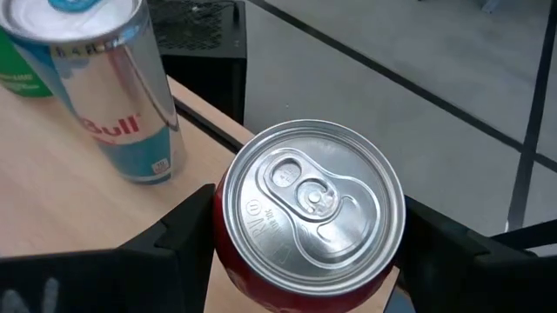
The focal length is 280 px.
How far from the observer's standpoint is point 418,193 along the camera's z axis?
1210mm

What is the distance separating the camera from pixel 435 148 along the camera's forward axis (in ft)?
4.437

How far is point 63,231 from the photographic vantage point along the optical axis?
187mm

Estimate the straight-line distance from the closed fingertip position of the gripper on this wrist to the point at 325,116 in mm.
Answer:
1267

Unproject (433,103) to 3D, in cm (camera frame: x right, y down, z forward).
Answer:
(81.5, -29.1, 150.0)

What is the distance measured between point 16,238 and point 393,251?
0.756 feet

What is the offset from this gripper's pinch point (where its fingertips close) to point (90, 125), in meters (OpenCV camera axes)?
(-0.109, -0.035, 0.034)

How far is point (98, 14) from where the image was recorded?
0.358 ft

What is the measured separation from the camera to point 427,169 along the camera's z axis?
50.45 inches

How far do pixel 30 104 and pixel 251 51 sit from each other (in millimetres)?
1353

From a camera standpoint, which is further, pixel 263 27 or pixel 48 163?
pixel 263 27

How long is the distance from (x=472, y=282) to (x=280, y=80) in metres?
1.407

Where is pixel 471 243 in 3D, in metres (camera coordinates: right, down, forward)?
(0.046, 0.021, 0.068)

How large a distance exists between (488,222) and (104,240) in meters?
1.438

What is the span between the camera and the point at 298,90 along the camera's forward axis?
4.575 ft

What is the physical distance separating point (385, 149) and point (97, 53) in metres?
1.315

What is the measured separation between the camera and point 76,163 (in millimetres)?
210

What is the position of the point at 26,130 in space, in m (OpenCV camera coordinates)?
(-0.198, -0.021, 0.216)

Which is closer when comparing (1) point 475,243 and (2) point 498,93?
(1) point 475,243

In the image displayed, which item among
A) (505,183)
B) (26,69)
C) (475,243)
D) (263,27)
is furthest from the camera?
(263,27)

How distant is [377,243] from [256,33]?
1644 millimetres

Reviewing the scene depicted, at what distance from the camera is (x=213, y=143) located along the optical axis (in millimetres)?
234

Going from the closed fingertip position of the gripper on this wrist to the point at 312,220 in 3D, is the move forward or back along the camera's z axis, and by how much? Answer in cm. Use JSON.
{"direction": "back", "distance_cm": 2.7}

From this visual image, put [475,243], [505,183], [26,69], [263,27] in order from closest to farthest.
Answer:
[475,243], [26,69], [505,183], [263,27]

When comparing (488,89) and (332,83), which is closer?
(332,83)

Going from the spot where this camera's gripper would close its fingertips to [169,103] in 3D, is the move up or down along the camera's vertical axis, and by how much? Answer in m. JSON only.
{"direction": "up", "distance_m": 0.050}

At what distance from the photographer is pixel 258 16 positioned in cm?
162.5
